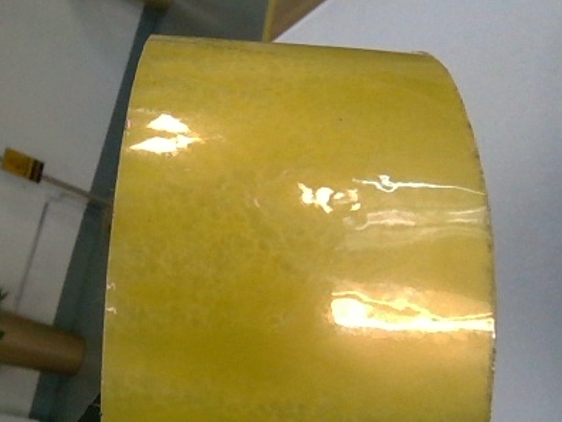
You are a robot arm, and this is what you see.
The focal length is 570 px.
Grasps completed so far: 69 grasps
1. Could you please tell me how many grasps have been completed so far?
69 grasps
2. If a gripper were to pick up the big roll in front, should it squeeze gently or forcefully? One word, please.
Gently
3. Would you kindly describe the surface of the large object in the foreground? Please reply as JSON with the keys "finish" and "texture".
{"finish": "glossy", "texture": "mottled with a few wrinkles"}
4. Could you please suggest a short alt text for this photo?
Close-up of a shiny yellow tape roll
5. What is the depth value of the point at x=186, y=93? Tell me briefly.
Close to 7.8 cm.
